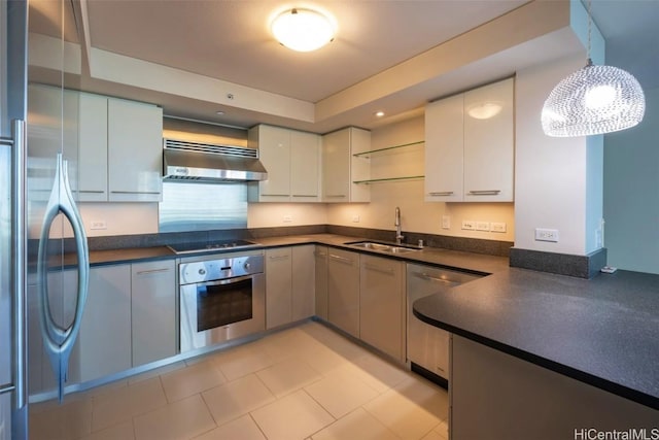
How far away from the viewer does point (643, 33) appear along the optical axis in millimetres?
1694

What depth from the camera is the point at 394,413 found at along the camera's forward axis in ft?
5.93

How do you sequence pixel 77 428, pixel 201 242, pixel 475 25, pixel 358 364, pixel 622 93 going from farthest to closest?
1. pixel 201 242
2. pixel 358 364
3. pixel 475 25
4. pixel 77 428
5. pixel 622 93

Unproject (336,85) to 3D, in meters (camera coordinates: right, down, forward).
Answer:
(0.06, -1.19, 2.55)

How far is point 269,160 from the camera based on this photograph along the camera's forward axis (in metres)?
3.10

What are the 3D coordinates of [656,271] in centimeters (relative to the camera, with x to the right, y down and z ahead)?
(294, 46, 260)

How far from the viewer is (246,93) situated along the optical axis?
2.58m

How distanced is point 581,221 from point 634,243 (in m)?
1.73

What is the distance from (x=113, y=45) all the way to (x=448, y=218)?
9.29 feet

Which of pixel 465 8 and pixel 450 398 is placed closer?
pixel 450 398

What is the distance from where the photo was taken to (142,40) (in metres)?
1.86

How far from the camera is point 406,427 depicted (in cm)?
170

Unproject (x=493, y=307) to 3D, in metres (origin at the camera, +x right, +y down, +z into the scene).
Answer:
(0.66, 0.35, 1.17)

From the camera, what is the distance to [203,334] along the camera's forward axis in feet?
8.05

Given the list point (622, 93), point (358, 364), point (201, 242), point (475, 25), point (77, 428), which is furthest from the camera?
point (201, 242)

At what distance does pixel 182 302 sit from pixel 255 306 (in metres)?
0.65

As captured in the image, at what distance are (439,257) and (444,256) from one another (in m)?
0.07

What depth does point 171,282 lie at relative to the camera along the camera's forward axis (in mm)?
2307

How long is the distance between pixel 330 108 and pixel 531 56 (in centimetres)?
164

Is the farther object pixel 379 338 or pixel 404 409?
pixel 379 338

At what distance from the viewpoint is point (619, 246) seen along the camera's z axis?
2750 millimetres

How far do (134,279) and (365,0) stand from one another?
2361mm

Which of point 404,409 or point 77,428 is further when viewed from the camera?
point 404,409
